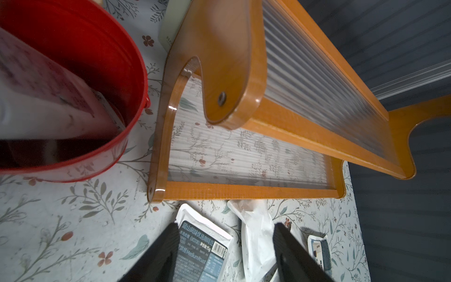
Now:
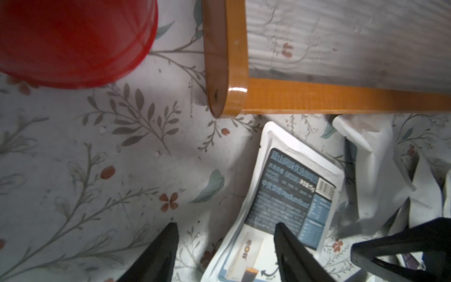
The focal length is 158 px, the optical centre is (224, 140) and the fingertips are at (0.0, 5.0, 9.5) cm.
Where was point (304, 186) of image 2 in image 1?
[203, 247]
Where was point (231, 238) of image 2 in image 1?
out of view
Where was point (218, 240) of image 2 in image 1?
out of view
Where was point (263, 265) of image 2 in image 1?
out of view
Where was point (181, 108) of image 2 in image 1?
[129, 193]
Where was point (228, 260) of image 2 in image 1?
out of view
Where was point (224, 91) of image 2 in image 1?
[153, 191]
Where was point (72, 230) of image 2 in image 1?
[25, 280]
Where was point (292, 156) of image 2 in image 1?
[197, 226]
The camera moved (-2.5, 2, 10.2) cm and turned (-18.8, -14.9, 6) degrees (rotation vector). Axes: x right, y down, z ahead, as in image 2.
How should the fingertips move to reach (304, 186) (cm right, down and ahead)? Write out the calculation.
In image 1: (203, 247)
Lens distortion: small
Corrected for the turn = (203, 247) rotated by (18.8, 14.9, -6) degrees = (252, 183)
Parallax in x = 252 - 304 = -52 px
Pixels from centre = 252 - 224 = 28 px
Depth = (focal length × move right - pixels from centre × move ahead) / parallax = (158 × (-2.5) - 28 × 10.2) / (-52) = (-395 - 285.6) / (-52) = -680.6 / (-52) = 13.1 cm
Right of the camera ≈ 6.6 cm
Down from the camera ≈ 3.5 cm
From the fingertips = (right, down, depth) - fingertips = (6.6, 3.5, 13.1) - (0.0, 5.0, 9.5) = (6.6, -1.5, 3.6) cm
Between the fingers? no
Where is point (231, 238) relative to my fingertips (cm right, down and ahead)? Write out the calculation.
In image 1: out of view, so can't triangulate
Estimated depth ≈ 10.8 cm
Right of the camera ≈ 0.4 cm
Down from the camera ≈ 6.3 cm
From the fingertips = (right, down, depth) - fingertips = (0.4, 6.3, 10.8) - (0.0, 5.0, 9.5) = (0.4, 1.3, 1.3) cm
Between the fingers? maybe
